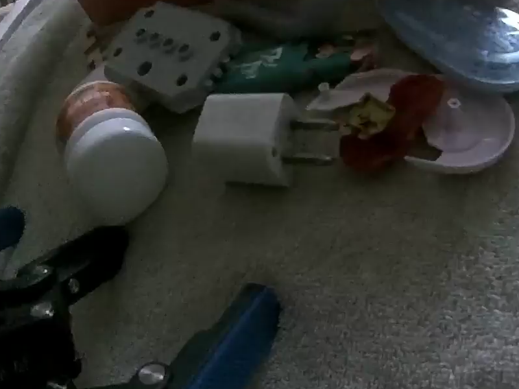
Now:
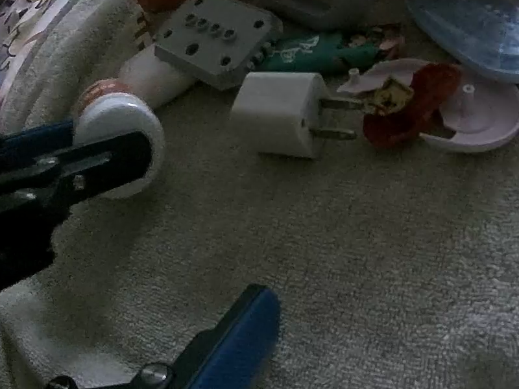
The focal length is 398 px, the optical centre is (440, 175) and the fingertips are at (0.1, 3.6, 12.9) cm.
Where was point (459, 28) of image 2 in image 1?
[438, 34]
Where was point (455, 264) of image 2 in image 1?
[452, 296]
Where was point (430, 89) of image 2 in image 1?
[411, 105]
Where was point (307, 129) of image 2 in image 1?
[279, 157]
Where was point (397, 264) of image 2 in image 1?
[390, 301]
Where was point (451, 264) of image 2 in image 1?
[448, 297]
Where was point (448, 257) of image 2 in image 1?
[445, 289]
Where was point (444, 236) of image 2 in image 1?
[438, 268]
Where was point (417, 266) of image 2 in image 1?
[412, 302]
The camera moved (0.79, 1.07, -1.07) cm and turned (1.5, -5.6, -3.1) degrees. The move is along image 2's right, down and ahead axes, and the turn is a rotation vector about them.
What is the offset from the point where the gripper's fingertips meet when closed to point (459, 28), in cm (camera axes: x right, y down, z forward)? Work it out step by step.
In image 1: (438, 34)
Lens distortion: small
Corrected for the turn = (438, 34) rotated by (-1.5, 5.6, 3.1) degrees = (484, 46)
Disparity in x = 484 - 459 = 25 px
Pixels from centre = 484 - 440 = 44 px
Depth = (focal length * move right - pixels from centre * move ahead) / disparity = (398 * 0.79 - 44 * (-1.07)) / 25 = (314.42 - (-47.08)) / 25 = 361.5 / 25 = 14.5 cm
Right of the camera: about 0.7 cm
Down from the camera: about -5.6 cm
From the fingertips = (right, down, depth) - fingertips = (0.7, -5.6, 14.5) - (0.1, 3.6, 12.9) = (0.6, -9.2, 1.6) cm
Between the fingers? no
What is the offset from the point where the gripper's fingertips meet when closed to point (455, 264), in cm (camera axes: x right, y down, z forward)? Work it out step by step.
In image 1: (452, 296)
Lens distortion: small
Corrected for the turn = (452, 296) rotated by (-1.5, 5.6, 3.1) degrees = (484, 310)
Disparity in y = 310 - 264 = 46 px
Pixels from centre = 310 - 175 = 135 px
Depth = (focal length * move down - pixels from centre * move ahead) / disparity = (398 * 1.07 - 135 * (-1.07)) / 46 = (425.86 - (-144.45)) / 46 = 570.31 / 46 = 12.4 cm
Right of the camera = (x - centre x) * depth / focal length = (455 - 440) * 12.4 / 398 = 0.5 cm
Down from the camera = (y - centre y) * depth / focal length = (264 - 175) * 12.4 / 398 = 2.8 cm
From the fingertips = (right, down, depth) - fingertips = (0.5, 2.8, 12.4) - (0.1, 3.6, 12.9) = (0.4, -0.8, -0.5) cm
Between the fingers? yes
